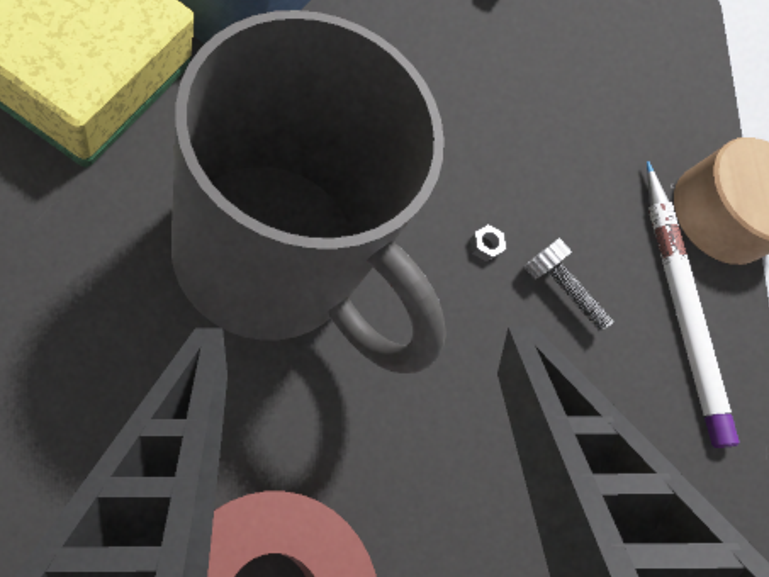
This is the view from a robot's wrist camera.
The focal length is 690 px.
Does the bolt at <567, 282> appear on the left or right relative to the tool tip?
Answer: right
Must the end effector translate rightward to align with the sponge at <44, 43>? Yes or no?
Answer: no
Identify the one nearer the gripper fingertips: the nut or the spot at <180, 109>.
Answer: the spot at <180, 109>
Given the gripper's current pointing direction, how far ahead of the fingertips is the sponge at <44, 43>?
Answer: 174 millimeters
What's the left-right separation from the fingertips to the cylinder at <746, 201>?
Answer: right: 186 millimeters
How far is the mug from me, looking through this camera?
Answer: 290 millimeters
